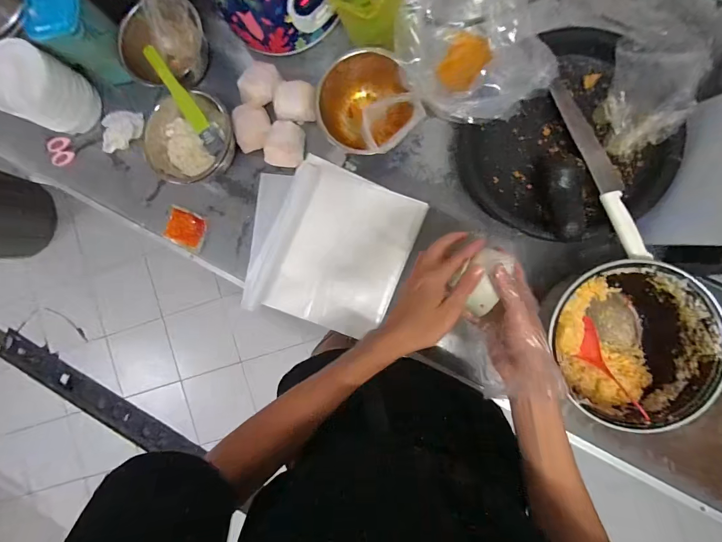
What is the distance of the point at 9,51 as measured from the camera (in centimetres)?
58.8

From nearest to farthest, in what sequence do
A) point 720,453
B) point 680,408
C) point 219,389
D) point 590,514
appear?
point 590,514, point 680,408, point 720,453, point 219,389

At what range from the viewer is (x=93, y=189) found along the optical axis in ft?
2.287

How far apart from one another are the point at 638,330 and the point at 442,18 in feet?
2.147

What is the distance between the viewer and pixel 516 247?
0.591 m

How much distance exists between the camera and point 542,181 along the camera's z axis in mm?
567

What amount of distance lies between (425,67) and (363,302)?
1.341ft

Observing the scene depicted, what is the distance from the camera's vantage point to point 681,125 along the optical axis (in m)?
0.521

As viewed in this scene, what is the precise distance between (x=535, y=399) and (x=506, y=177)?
0.367 m

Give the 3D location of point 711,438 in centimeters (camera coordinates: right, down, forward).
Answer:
(58.9, 28.2, 57.2)

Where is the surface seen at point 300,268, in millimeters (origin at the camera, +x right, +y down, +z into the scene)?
(-113, -5, 641)

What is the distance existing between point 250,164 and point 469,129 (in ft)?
1.355

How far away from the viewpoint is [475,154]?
584 millimetres

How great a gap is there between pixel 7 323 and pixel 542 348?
2.202 metres

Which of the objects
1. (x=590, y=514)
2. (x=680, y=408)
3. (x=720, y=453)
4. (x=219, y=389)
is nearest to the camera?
(x=590, y=514)

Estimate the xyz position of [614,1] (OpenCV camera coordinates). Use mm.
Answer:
(452, -480, 608)

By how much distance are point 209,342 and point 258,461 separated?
1324mm

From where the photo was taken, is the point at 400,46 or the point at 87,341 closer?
the point at 400,46

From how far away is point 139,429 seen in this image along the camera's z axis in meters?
1.576

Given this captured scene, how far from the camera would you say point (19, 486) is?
1912 millimetres

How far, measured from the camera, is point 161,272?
1.549 metres

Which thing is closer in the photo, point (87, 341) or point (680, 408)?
point (680, 408)

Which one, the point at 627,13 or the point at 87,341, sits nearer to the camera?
the point at 627,13
